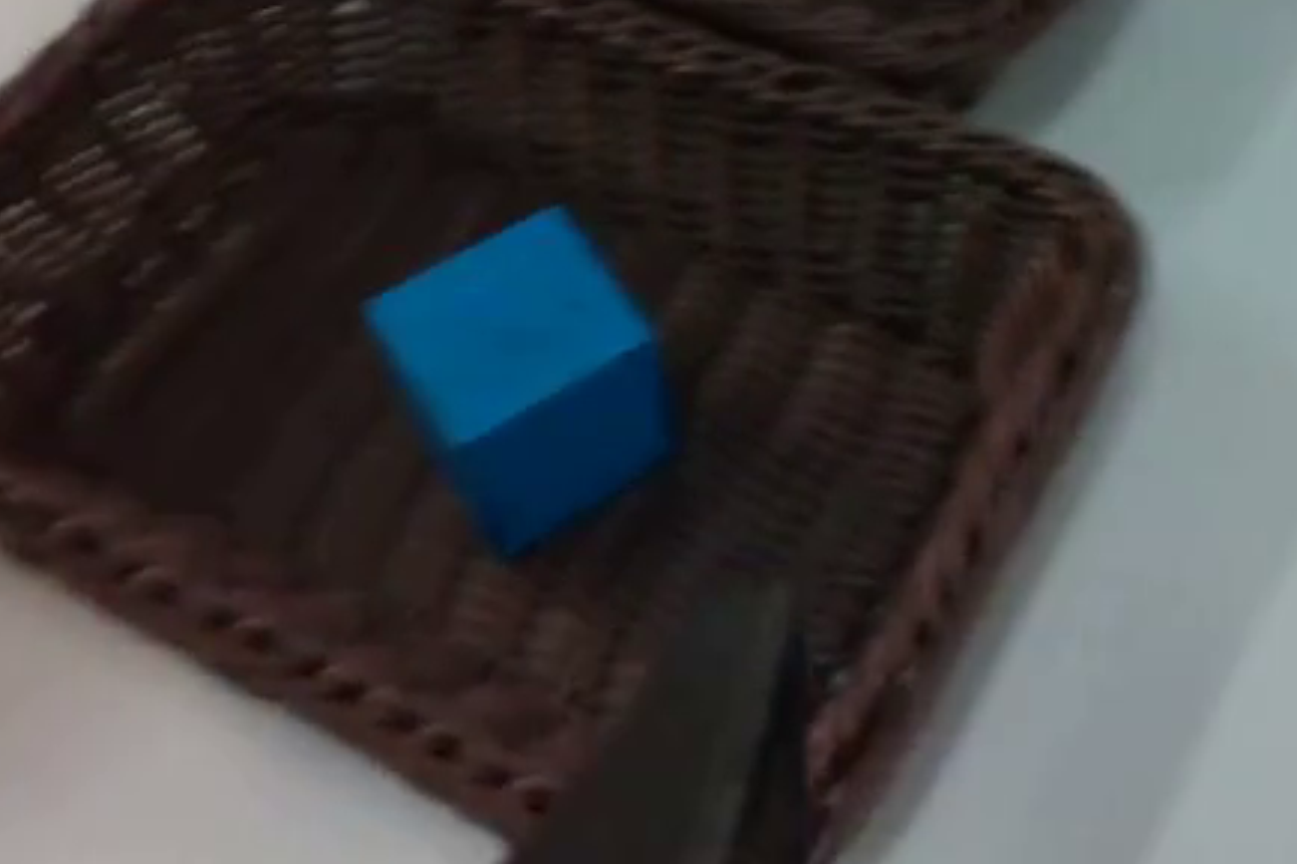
Seen from the camera, the blue cube lies at a depth of 16.0in.
Side to side, the width of the blue cube is about 2.1in.
